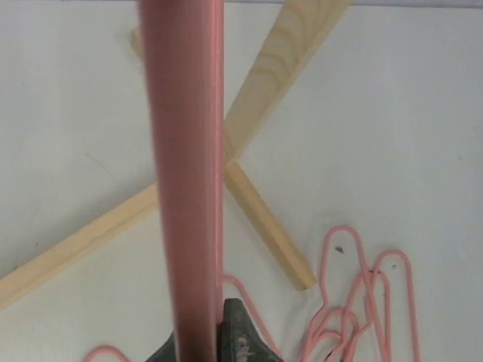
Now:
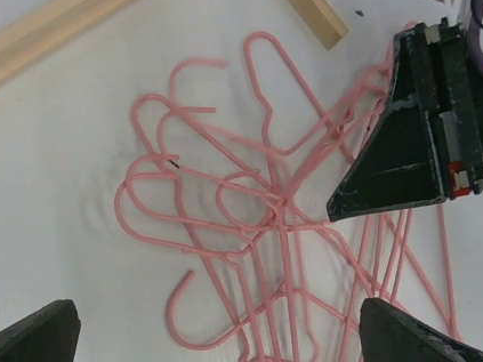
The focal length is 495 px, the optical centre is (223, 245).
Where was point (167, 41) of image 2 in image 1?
[126, 288]
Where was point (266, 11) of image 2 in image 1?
[236, 252]
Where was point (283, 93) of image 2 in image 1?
hidden
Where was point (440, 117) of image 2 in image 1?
out of view
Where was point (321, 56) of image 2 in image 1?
[289, 299]
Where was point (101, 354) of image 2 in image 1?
out of view
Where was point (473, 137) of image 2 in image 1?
moved
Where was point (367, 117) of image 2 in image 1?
out of view
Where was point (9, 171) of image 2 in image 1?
out of view
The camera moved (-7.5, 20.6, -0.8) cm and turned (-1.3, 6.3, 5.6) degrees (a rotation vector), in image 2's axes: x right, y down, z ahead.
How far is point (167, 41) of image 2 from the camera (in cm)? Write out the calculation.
Match in image 1: (126, 288)
Lens distortion: small
Corrected for the turn = (126, 288) rotated by (1.3, -6.3, -5.6) degrees = (73, 290)
Shift in y = 290 - 41 = 249 px
Pixels from centre = 290 - 245 = 45 px
Depth = (focal length × move down - pixels from centre × move ahead) / shift = (495 × 20.6 - 45 × (-0.8)) / 249 = (10197 - (-36)) / 249 = 10233 / 249 = 41.1 cm
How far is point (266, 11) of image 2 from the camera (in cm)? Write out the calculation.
Match in image 1: (236, 252)
Lens distortion: small
Corrected for the turn = (236, 252) rotated by (1.3, -6.3, -5.6) degrees = (182, 242)
Shift in y = 242 - 11 = 231 px
Pixels from centre = 242 - 245 = -3 px
Depth = (focal length × move down - pixels from centre × move ahead) / shift = (495 × 20.6 - (-3) × (-0.8)) / 231 = (10197 - 2.4) / 231 = 10194.6 / 231 = 44.1 cm
